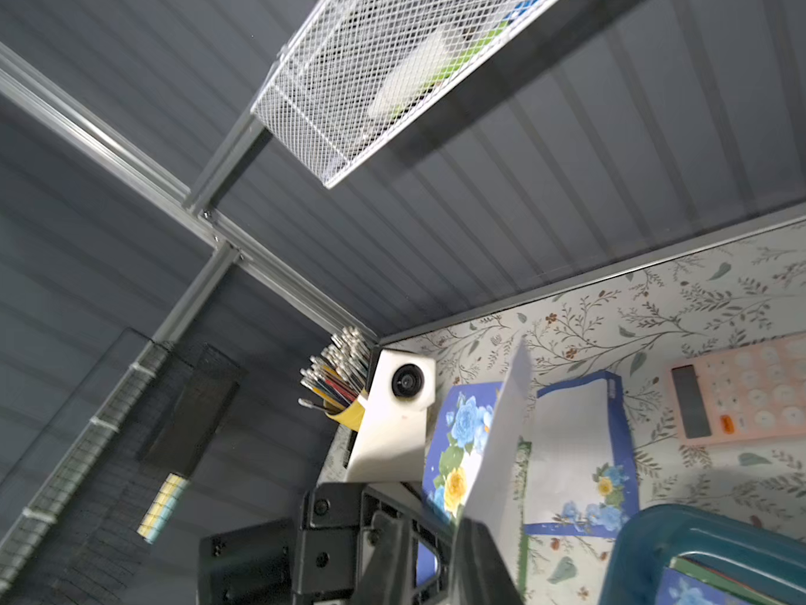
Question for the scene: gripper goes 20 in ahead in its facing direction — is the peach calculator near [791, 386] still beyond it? no
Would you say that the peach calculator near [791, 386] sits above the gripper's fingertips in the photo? Yes.
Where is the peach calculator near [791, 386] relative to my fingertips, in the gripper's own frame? Move 30.4 cm right, 11.4 cm down and 22.3 cm forward.
